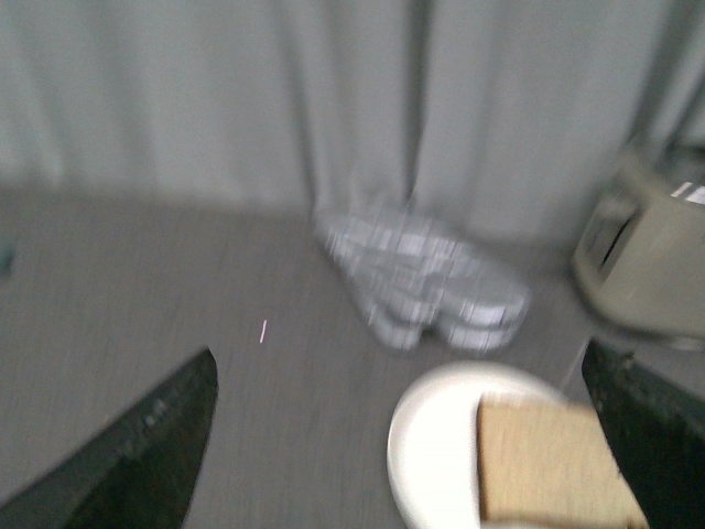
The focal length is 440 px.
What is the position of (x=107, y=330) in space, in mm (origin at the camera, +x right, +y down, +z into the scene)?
(-254, 61, 453)

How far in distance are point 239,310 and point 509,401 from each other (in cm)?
29.5

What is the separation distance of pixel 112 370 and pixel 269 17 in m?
0.435

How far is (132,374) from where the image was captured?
0.413 metres

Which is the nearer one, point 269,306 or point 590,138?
point 269,306

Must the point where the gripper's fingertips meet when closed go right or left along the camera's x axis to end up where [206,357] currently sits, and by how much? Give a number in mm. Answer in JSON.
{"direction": "left", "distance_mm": 42}

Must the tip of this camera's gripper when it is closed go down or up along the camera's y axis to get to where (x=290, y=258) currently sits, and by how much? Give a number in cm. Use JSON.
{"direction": "up", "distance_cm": 3.5}

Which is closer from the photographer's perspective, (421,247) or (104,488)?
(104,488)

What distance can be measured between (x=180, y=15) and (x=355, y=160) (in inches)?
11.08

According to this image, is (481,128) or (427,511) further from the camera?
(481,128)

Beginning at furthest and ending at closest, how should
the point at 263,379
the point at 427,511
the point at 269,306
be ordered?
1. the point at 269,306
2. the point at 263,379
3. the point at 427,511

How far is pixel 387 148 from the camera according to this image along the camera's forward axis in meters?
0.603

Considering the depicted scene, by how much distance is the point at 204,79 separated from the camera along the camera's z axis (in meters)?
0.579

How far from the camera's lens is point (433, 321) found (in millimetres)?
487

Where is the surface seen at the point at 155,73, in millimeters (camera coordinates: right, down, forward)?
(-261, -263, 581)

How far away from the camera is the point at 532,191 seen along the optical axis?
0.622 meters

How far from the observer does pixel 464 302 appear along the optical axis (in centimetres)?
46.9

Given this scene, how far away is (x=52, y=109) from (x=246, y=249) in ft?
1.191

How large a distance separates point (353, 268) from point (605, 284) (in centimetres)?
29.3

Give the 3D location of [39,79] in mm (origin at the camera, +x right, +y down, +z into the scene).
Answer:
(-431, -263, 599)

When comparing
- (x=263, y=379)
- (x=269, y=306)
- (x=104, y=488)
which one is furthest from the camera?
(x=269, y=306)

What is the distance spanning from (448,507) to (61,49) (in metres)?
0.702

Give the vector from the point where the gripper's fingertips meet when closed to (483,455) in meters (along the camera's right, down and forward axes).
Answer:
(0.098, 0.134, 0.260)

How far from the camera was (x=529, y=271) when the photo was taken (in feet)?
1.934

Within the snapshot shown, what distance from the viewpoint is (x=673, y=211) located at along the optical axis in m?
0.422

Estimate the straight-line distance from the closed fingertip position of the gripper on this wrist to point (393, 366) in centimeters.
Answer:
35.6

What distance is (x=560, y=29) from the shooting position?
0.497 metres
